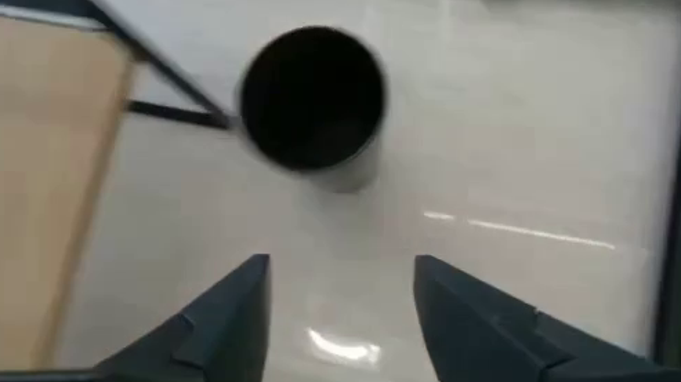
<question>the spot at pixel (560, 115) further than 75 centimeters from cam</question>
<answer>no</answer>
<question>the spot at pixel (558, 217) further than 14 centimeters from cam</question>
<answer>yes</answer>
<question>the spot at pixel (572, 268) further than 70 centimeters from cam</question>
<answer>no</answer>
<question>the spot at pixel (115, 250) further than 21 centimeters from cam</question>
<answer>yes</answer>
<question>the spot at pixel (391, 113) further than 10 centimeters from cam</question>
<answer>yes</answer>
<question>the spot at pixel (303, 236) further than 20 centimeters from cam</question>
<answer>yes</answer>
